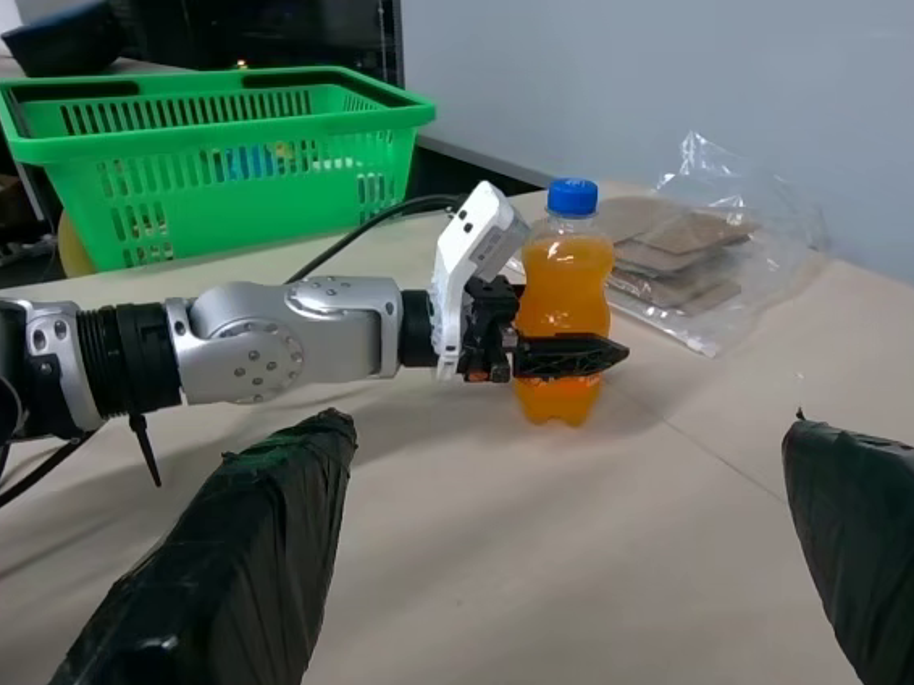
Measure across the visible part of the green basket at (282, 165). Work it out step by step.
Real span ~ 33.8 cm
Edges: (49, 176), (409, 160)
Span in pixels = sqrt((409 - 49)**2 + (176 - 160)**2) = 360 px
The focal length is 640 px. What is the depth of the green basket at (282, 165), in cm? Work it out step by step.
Distance = focal length * real span / span in pixels = 640 * 33.8 / 360 = 60.1 cm
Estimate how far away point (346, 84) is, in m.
0.762
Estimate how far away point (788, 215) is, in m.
0.609
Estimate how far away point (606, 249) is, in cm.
34.4
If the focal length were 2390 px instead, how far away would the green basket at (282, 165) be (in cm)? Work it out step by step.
Distance = focal length * real span / span in pixels = 2390 * 33.8 / 360 = 224.4 cm
